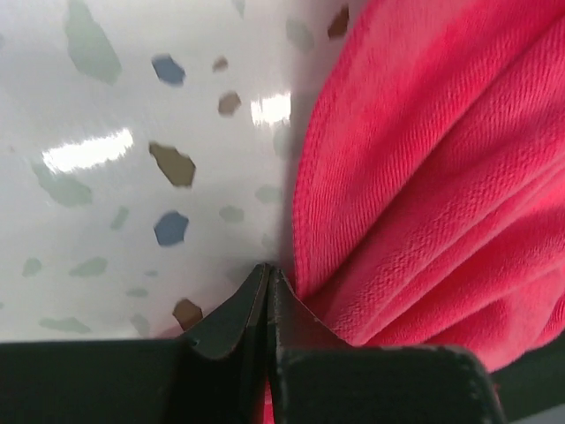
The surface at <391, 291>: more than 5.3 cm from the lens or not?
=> yep
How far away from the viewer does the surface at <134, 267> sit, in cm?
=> The surface at <134, 267> sits about 13.5 cm away.
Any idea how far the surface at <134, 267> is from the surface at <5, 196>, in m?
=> approx 0.048 m
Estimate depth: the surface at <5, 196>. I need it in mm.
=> Roughly 112 mm from the viewpoint.
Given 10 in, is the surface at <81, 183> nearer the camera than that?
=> yep
